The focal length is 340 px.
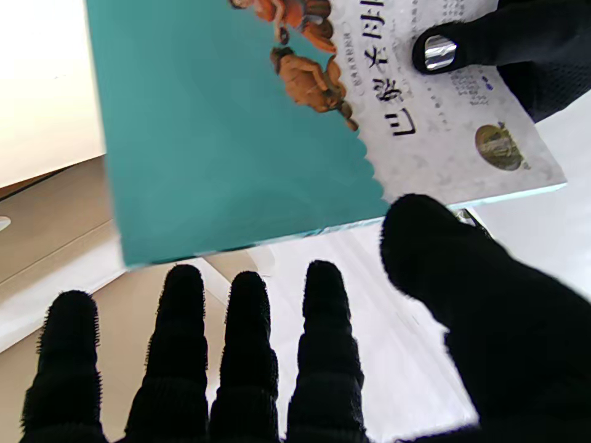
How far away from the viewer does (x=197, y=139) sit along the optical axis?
12.1 cm

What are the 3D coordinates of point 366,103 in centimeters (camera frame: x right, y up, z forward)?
(3.2, 5.5, 16.0)

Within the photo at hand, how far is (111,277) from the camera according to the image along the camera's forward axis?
0.46m

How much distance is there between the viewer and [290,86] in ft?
0.48

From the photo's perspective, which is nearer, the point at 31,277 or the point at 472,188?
the point at 472,188

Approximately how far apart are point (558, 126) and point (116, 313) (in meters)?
1.27

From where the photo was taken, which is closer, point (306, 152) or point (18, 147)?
point (306, 152)

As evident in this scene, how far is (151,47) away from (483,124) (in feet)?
0.52

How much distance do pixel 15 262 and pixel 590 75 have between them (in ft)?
1.88

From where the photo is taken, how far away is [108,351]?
1.440 ft

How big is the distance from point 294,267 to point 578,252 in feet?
3.28

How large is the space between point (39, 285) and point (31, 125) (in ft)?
0.72

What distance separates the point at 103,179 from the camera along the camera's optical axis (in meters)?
0.49

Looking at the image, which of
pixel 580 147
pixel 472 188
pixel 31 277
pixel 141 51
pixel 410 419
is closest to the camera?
pixel 141 51

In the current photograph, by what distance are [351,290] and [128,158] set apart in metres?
0.62

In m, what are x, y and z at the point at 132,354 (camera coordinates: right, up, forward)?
(-0.228, -0.186, 0.448)

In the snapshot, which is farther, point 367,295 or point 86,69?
point 367,295

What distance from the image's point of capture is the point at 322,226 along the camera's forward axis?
132 mm

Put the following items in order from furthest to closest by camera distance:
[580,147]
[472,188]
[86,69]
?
[580,147] → [86,69] → [472,188]

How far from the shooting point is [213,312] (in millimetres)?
520

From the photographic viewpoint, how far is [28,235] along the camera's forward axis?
41.6 cm

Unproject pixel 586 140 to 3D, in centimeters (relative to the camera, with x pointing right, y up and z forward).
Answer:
(83.0, 23.2, 105.2)

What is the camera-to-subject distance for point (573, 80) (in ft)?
0.64
